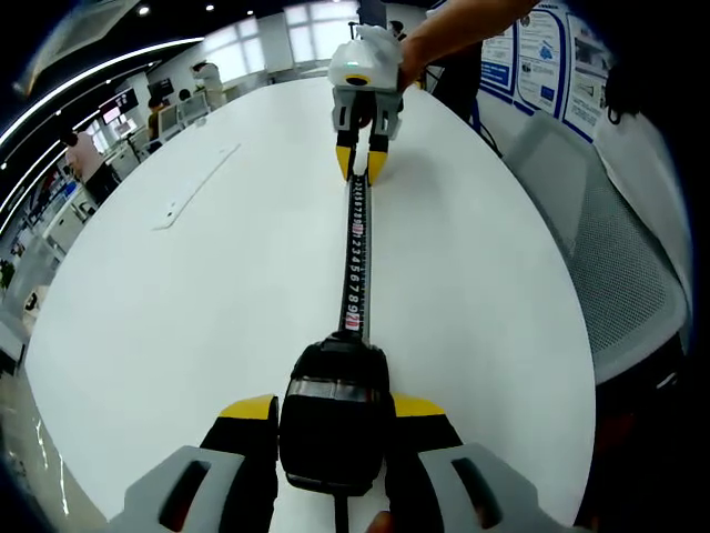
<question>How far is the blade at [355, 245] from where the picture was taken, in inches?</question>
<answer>9.1 inches</answer>
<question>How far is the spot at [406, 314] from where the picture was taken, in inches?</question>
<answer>7.5 inches</answer>
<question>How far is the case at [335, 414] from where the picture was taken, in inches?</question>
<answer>3.0 inches</answer>
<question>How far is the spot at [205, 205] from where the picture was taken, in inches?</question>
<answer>12.3 inches</answer>
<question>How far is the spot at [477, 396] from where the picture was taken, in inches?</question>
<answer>5.7 inches</answer>
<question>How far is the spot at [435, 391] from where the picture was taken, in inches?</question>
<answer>6.0 inches</answer>
